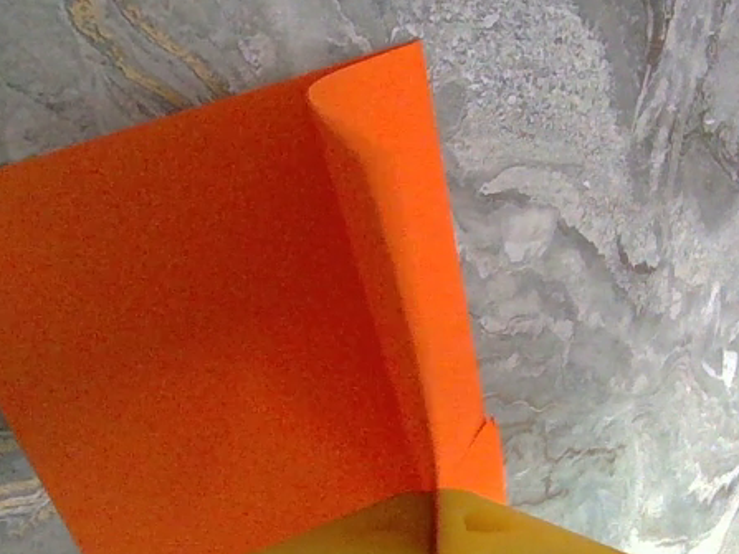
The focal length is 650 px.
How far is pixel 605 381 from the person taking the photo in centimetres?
23.7

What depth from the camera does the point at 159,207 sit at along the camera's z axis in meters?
0.101

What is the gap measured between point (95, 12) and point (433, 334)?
0.316 feet

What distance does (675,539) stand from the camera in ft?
1.143

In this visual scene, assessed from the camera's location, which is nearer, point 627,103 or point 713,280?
point 627,103

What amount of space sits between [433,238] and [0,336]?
0.088 meters

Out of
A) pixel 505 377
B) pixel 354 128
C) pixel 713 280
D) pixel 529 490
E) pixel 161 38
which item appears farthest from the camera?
pixel 713 280

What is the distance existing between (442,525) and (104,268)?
2.37 inches

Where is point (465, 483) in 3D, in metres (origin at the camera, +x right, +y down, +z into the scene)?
(0.027, 0.058, 0.180)

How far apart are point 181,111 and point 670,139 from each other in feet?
0.612

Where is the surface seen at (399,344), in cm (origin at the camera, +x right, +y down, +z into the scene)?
(0.6, 1.4, 13.7)

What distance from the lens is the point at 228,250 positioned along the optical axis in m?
0.108

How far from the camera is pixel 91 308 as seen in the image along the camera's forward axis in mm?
98

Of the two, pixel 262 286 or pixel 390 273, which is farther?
pixel 390 273

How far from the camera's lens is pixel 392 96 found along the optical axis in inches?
5.12

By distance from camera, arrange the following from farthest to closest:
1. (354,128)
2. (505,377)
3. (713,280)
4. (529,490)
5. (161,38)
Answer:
(713,280), (529,490), (505,377), (354,128), (161,38)

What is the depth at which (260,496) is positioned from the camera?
0.124 m

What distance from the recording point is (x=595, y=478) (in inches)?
9.91

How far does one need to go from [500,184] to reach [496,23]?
1.52 inches

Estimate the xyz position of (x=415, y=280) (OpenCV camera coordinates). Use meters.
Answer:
(0.010, 0.001, 0.145)

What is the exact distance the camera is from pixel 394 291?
0.135 meters

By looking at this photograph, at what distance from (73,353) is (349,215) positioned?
0.051 meters

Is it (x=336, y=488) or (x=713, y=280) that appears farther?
(x=713, y=280)
